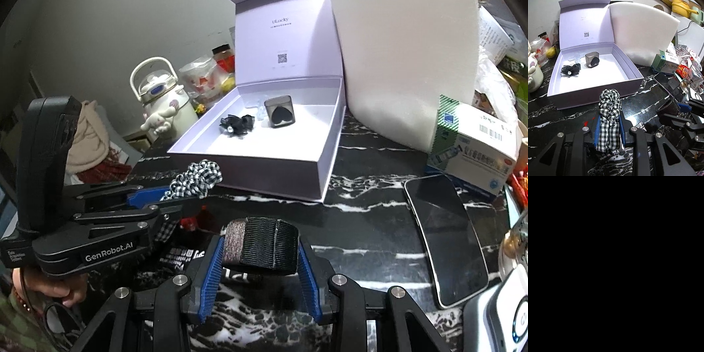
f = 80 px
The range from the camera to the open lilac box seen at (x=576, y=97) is 0.159 metres.
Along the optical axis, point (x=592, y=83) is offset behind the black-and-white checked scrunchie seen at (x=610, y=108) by 0.122 metres.
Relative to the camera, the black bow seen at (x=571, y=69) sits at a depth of 0.222 metres.
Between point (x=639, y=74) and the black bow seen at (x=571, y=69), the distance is 0.195 metres.
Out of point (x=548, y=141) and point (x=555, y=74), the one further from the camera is point (x=555, y=74).
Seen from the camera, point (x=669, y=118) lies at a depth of 0.097 metres.
